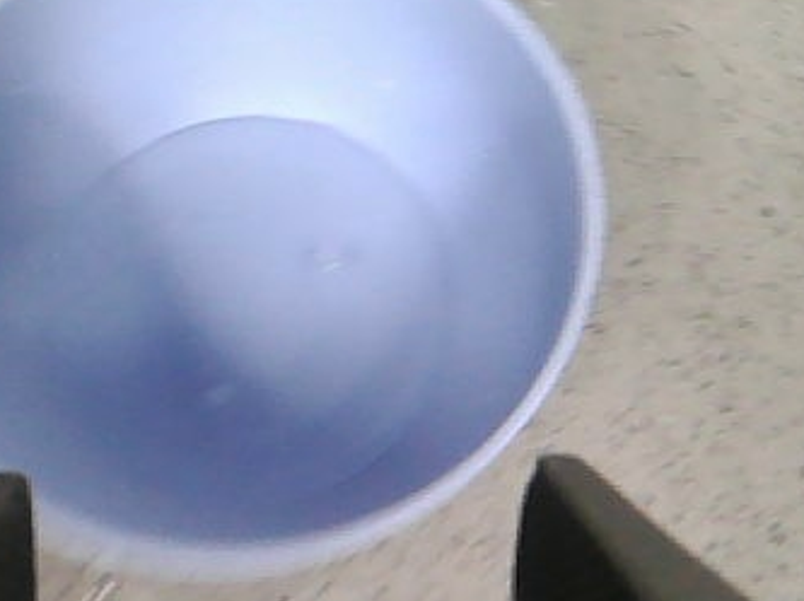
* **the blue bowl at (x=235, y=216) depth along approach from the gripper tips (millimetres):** 193
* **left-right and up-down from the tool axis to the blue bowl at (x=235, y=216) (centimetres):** 1.1 to the left; 3.5 down
